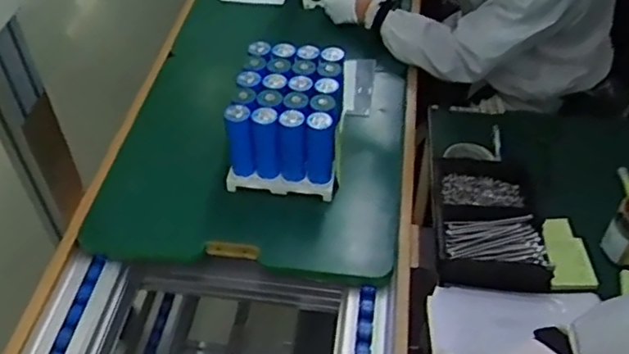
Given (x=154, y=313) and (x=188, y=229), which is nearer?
(x=188, y=229)

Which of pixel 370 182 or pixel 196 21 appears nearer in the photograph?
pixel 370 182

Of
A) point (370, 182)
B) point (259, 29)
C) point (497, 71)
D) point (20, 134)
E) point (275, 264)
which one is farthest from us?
point (259, 29)

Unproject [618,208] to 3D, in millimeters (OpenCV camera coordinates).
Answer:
(467, 48, 950)

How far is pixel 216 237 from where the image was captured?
3.282 ft

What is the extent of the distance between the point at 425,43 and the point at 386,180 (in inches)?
13.05

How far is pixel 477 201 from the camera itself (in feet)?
3.396

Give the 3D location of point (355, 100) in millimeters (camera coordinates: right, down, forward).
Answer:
(80, -147, 1191)

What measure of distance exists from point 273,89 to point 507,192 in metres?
0.421

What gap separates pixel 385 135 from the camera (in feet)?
3.794

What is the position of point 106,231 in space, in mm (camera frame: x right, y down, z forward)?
(-337, 88, 1001)

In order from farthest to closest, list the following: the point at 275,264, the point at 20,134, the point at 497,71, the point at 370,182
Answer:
the point at 497,71 > the point at 370,182 > the point at 275,264 > the point at 20,134

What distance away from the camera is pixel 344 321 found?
0.932 m

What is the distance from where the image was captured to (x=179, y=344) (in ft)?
4.549

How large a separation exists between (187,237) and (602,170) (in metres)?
0.702

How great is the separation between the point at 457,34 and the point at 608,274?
518mm

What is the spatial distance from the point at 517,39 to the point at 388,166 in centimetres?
31.9

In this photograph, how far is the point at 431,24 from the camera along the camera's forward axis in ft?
4.009

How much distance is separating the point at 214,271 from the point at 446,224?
1.332 ft

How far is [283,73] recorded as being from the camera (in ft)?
3.372

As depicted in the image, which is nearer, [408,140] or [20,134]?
[20,134]

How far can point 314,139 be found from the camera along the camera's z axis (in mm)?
958

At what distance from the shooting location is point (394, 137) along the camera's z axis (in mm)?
1144
